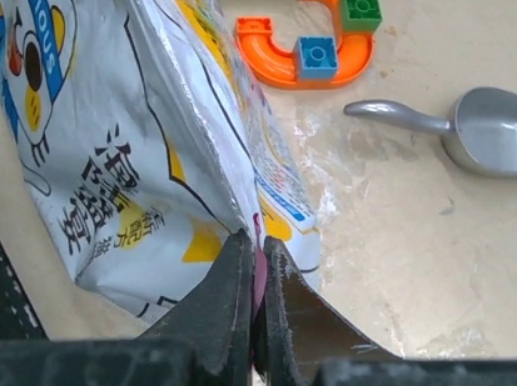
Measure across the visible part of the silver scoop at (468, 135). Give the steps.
Actual span ≈ 6.9 cm
Edges: (468, 91), (468, 169)
Span in the image = 169 - 91 = 78 px
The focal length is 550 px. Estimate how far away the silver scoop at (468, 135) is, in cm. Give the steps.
Distance = focal length * actual span / span in the image = 550 * 6.9 / 78 = 48.7 cm
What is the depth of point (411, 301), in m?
0.447
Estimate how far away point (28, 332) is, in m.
0.388
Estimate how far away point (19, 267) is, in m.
0.403
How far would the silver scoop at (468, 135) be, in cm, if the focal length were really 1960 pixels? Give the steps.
Distance = focal length * actual span / span in the image = 1960 * 6.9 / 78 = 173.4 cm
